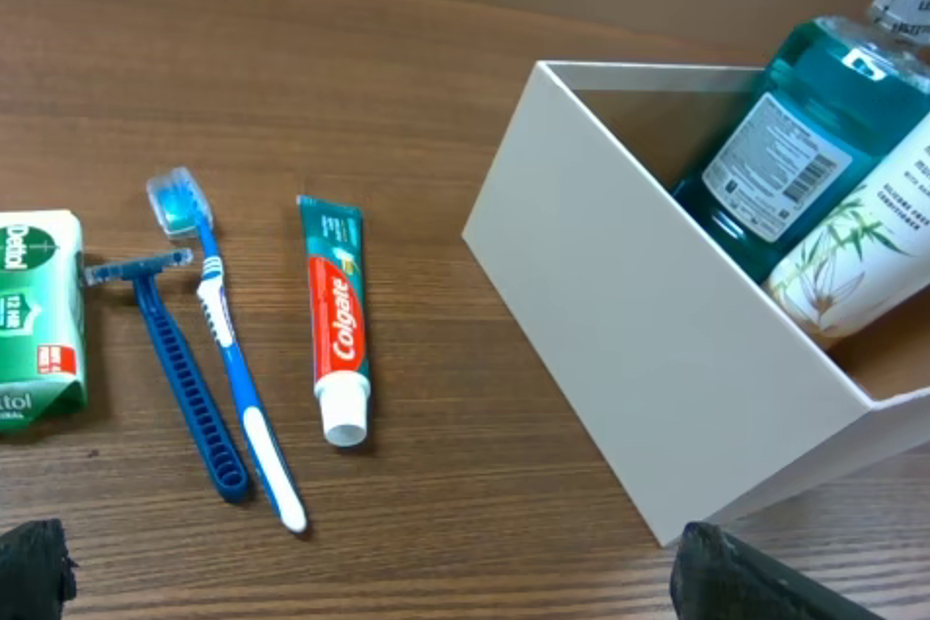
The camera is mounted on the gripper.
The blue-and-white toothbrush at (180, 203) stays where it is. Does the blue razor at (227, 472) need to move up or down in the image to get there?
Up.

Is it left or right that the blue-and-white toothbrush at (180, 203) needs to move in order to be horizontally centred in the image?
Right.

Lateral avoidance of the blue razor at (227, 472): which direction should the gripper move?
Right.

